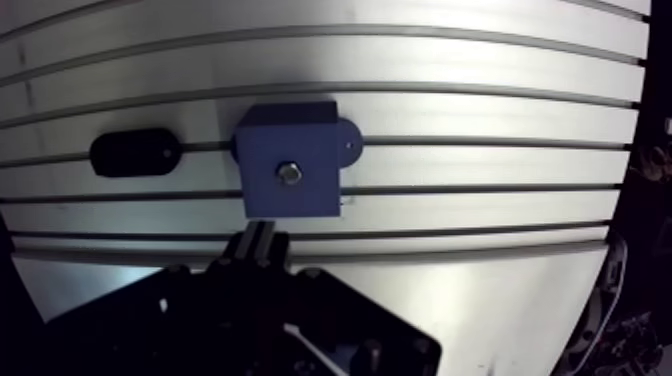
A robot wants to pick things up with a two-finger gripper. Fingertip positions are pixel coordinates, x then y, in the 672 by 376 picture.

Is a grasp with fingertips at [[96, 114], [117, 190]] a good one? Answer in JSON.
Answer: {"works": true}

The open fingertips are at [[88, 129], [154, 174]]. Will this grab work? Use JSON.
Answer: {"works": false, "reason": "finger_hits_object"}

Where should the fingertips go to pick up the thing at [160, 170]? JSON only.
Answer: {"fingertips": [[131, 114], [142, 185]]}

